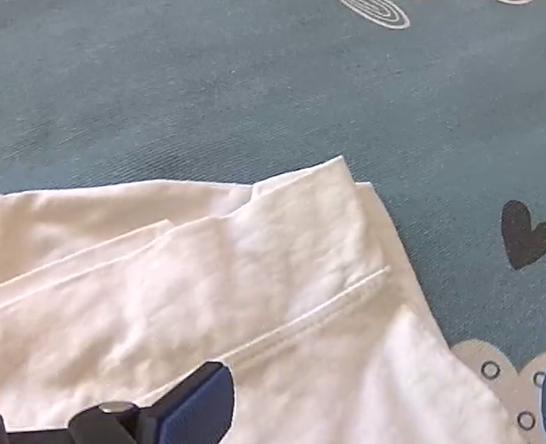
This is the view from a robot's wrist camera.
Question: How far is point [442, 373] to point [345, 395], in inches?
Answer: 1.6 inches

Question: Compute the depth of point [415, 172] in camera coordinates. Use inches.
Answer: 11.8 inches

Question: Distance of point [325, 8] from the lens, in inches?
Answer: 13.9 inches

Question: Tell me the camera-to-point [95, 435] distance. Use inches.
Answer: 3.6 inches

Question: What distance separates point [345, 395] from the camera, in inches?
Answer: 8.9 inches

